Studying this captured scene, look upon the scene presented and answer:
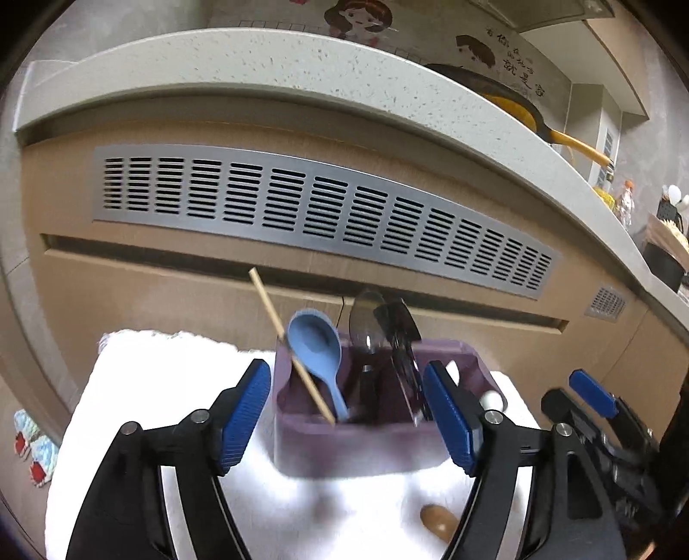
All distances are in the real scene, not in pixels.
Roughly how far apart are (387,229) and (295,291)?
11.1cm

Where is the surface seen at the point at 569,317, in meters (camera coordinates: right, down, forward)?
(0.411, 0.049, 0.354)

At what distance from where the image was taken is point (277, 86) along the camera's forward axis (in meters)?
0.144

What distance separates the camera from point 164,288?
238mm

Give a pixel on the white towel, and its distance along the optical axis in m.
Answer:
(172, 388), 0.213 m

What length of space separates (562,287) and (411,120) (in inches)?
13.62

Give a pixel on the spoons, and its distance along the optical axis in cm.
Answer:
(315,345), 18.8 cm

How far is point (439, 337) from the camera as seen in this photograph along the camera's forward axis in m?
0.317

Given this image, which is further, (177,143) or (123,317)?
(123,317)

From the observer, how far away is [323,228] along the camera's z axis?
22.9 cm

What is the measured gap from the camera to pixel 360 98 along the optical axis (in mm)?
156

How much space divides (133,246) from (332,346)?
23.5cm

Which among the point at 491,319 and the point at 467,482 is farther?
the point at 491,319

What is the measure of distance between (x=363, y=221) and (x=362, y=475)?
22.9 centimetres

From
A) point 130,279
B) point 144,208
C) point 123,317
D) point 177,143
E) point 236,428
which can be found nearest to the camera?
point 236,428

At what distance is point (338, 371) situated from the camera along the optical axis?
214 millimetres

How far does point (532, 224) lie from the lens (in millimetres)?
253

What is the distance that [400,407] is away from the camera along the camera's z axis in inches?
7.16

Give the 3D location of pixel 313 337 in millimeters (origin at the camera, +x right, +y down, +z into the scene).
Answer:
(-23, 33, 187)
